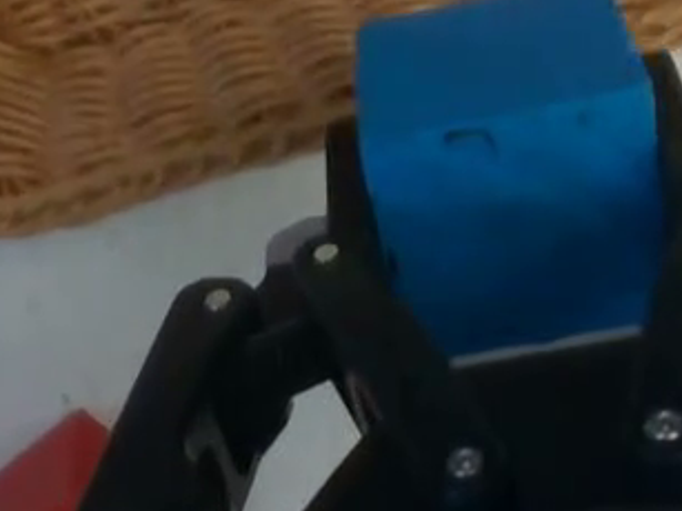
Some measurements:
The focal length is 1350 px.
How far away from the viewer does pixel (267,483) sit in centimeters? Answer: 50.8 centimetres
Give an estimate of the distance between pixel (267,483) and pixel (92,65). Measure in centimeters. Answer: 18.6 centimetres
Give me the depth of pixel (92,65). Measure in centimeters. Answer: 39.5 centimetres
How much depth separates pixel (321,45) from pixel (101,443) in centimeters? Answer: 10.4 centimetres
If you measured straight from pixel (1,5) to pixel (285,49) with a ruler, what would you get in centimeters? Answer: 8.3 centimetres
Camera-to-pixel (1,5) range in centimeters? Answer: 39.0 centimetres
